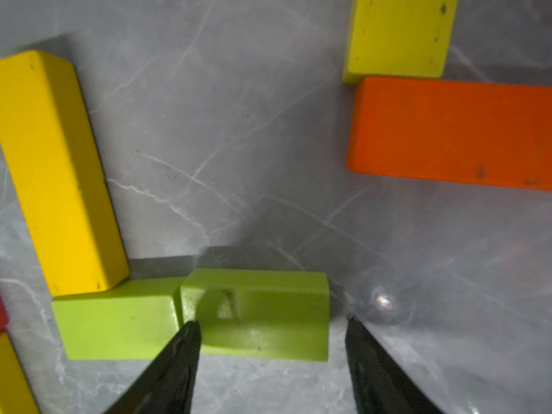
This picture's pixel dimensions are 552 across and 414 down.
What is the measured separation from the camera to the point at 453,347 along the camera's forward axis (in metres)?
0.107

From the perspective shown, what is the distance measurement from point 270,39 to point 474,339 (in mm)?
143

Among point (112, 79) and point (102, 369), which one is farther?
point (102, 369)

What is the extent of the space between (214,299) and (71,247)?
0.065 m

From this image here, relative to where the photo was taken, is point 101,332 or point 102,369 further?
point 102,369

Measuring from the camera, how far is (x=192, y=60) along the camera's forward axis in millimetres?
90

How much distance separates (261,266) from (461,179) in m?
0.079

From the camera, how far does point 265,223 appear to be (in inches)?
3.99

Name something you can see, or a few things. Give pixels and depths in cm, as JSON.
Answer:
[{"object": "yellow bar", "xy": [49, 173], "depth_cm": 8.8}, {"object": "outer green block", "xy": [257, 315], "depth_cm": 9.1}, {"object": "inner green block", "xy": [118, 319], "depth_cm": 9.8}, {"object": "orange bar", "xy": [462, 132], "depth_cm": 7.8}]

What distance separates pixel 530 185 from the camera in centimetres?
8.0

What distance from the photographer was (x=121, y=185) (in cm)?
10.2

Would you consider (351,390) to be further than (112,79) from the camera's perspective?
Yes

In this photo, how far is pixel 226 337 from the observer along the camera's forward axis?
3.69 inches

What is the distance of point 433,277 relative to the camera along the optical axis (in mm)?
101

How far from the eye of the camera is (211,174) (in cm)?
9.9

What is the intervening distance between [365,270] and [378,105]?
0.062 m

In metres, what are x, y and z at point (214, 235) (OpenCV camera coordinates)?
(-0.028, 0.012, 0.104)

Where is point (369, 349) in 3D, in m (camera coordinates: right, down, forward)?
(0.030, 0.043, 0.078)
